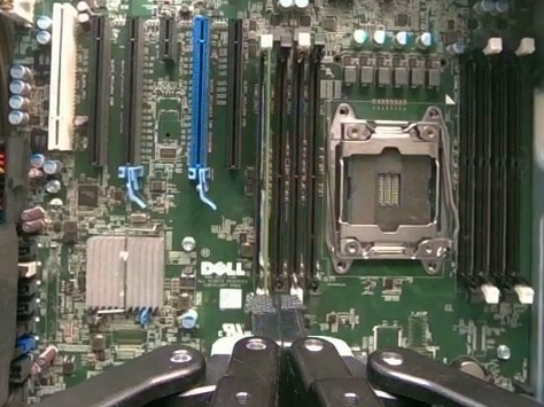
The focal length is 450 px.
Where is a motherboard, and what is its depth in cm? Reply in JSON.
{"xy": [249, 128], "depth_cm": 27.6}
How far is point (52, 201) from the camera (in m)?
0.272
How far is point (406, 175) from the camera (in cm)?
27.5
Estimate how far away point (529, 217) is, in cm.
28.0
